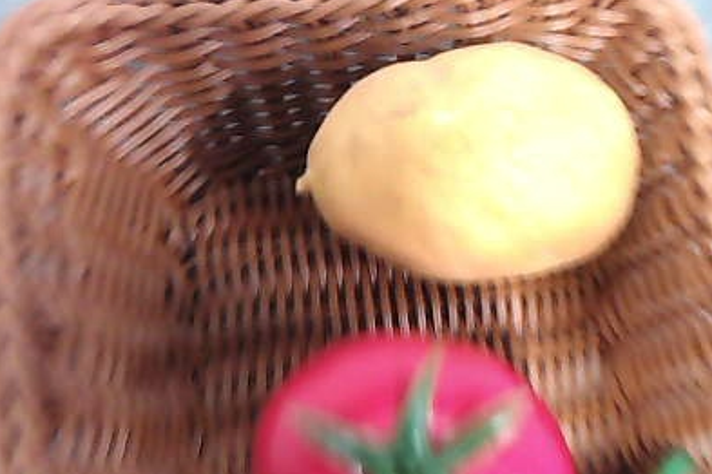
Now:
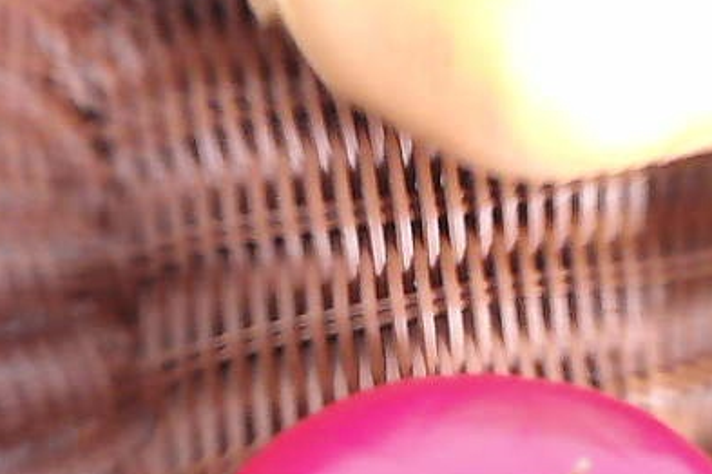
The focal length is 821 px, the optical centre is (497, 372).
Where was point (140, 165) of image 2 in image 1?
[211, 285]
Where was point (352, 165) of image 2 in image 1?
[339, 284]
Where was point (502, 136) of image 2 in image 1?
[425, 253]
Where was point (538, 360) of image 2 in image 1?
hidden
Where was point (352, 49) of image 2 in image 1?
[345, 210]
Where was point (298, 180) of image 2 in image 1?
[306, 293]
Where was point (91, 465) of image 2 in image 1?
[169, 461]
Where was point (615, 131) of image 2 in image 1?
[485, 250]
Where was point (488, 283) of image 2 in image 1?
hidden
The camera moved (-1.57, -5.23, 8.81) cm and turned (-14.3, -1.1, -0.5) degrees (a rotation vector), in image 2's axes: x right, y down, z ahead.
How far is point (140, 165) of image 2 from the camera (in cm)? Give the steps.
Same point in image 1: (211, 285)
Lens distortion: small
Corrected for the turn = (211, 285) rotated by (14.3, 1.1, 0.5) degrees = (214, 66)
Disparity in y = 66 - 165 = -99 px
Pixels from centre = 66 - 372 = -306 px
Depth = (focal length · move down - pixels from centre · move ahead) / disparity = (821 · (-5.23) - (-306) · 8.81) / (-99) = (-4293.83 - (-2695.86)) / (-99) = -1597.97 / (-99) = 16.1 cm
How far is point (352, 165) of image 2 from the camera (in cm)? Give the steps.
Same point in image 1: (339, 284)
Lens distortion: small
Corrected for the turn = (339, 284) rotated by (14.3, 1.1, 0.5) degrees = (348, 66)
Disparity in y = 66 - 165 = -99 px
Pixels from centre = 66 - 372 = -306 px
Depth = (focal length · move down - pixels from centre · move ahead) / disparity = (821 · (-5.23) - (-306) · 8.81) / (-99) = (-4293.83 - (-2695.86)) / (-99) = -1597.97 / (-99) = 16.1 cm
